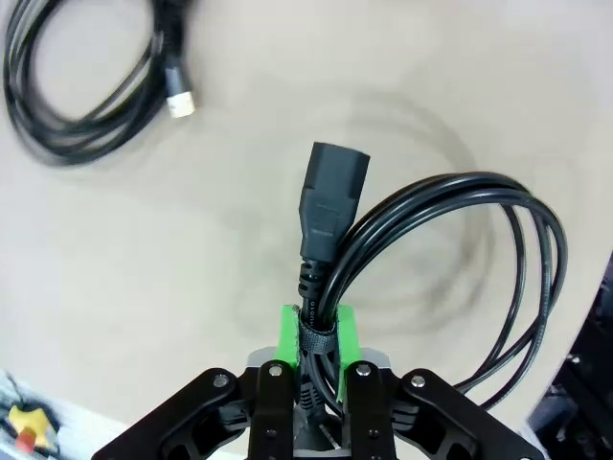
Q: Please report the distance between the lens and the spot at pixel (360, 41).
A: 6.9in
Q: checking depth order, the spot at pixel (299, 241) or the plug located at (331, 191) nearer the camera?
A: the plug located at (331, 191)
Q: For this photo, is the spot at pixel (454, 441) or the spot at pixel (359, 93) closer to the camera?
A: the spot at pixel (454, 441)
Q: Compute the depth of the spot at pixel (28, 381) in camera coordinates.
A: 10.5in
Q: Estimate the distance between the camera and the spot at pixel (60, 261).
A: 8.7in
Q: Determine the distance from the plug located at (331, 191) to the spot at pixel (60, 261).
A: 8.8in
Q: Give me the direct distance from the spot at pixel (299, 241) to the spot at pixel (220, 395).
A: 5.2in
